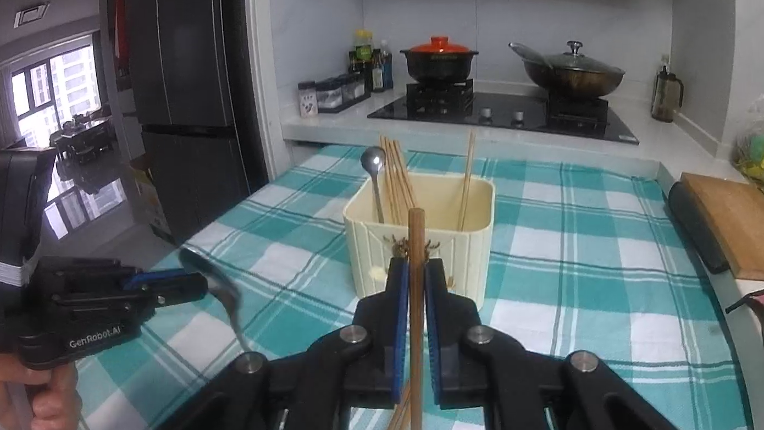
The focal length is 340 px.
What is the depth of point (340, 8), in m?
1.131
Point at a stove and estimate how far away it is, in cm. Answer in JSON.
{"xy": [458, 103], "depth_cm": 99.3}
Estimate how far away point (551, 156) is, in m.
0.717
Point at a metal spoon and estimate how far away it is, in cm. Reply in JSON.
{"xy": [372, 160], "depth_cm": 44.0}
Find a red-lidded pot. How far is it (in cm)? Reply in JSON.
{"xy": [436, 61], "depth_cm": 95.3}
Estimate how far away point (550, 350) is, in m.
0.309
